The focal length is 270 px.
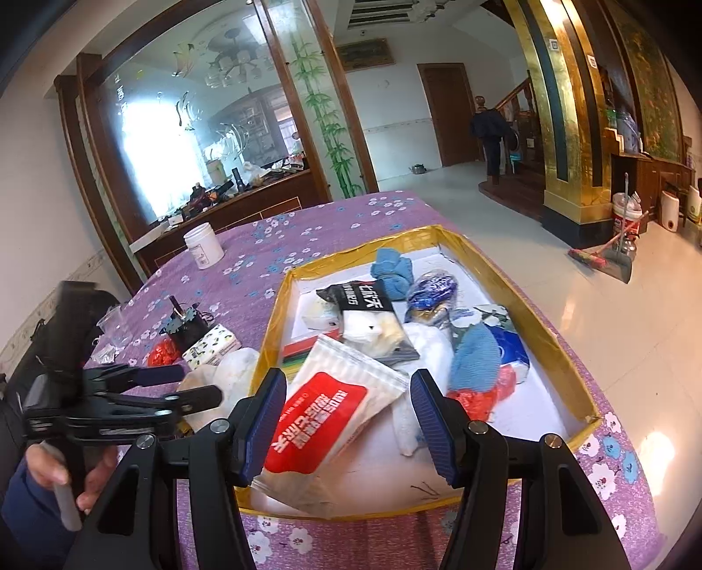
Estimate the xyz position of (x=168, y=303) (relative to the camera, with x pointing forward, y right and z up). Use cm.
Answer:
(55.9, -43.6, -0.2)

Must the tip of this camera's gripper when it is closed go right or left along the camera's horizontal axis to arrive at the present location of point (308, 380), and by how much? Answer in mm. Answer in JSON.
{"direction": "left", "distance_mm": 26}

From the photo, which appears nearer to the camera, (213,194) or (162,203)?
(213,194)

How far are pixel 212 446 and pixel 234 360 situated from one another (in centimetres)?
22.6

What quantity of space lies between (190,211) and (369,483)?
1564 mm

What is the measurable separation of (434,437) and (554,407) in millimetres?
136

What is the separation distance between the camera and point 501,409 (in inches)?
6.35

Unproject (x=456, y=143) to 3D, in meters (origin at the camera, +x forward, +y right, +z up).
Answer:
(4.029, 2.028, 2.936)

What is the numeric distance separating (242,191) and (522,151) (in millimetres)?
3285

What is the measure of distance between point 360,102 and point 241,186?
3.581 meters

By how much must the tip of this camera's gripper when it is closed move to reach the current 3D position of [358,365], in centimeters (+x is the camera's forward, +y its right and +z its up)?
(5.6, 0.7, -0.7)

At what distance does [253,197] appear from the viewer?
1.223 metres

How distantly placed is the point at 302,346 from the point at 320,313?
50 mm

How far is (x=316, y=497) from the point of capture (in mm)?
115

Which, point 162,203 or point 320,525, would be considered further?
point 162,203

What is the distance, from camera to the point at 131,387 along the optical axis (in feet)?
0.605

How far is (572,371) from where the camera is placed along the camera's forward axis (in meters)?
0.120

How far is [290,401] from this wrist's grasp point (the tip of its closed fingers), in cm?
4.9

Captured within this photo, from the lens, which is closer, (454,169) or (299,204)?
(299,204)

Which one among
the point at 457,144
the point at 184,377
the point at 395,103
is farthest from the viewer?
the point at 457,144

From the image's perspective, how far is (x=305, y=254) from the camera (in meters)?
0.525

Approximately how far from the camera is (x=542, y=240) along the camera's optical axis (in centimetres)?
163.6

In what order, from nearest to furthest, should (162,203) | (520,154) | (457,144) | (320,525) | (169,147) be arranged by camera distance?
1. (320,525)
2. (169,147)
3. (162,203)
4. (520,154)
5. (457,144)

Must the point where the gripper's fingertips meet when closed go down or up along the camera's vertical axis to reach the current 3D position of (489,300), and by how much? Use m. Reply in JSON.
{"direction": "up", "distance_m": 0.039}

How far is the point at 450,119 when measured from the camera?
3789 millimetres

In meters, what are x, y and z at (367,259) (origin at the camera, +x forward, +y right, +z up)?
(0.372, 0.030, 0.060)

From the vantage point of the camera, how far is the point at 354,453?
175mm
